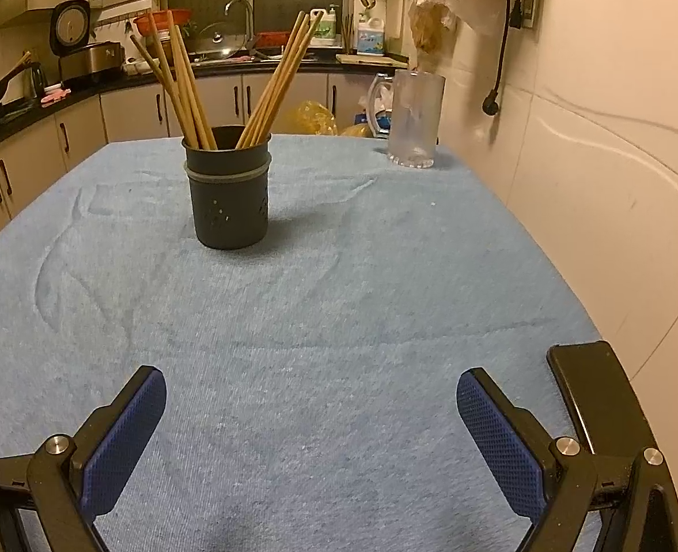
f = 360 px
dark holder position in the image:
x=228, y=198
